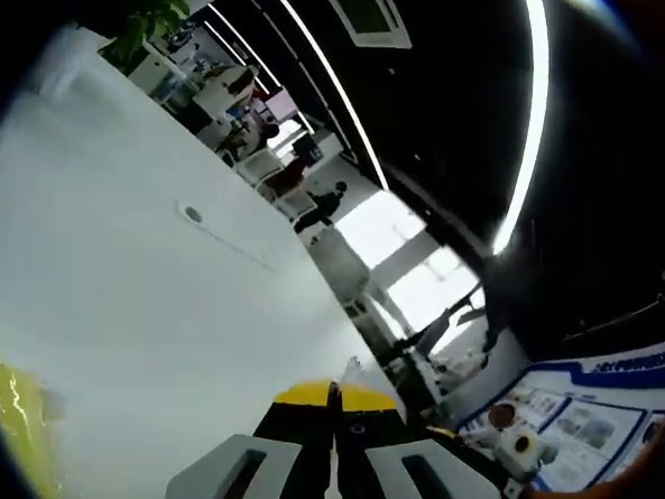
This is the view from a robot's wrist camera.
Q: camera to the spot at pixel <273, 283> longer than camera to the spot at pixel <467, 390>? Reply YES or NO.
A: NO
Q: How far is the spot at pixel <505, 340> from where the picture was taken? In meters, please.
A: I'd estimate 3.36 m.
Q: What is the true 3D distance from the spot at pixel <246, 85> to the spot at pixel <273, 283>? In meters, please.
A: Just about 2.36 m.
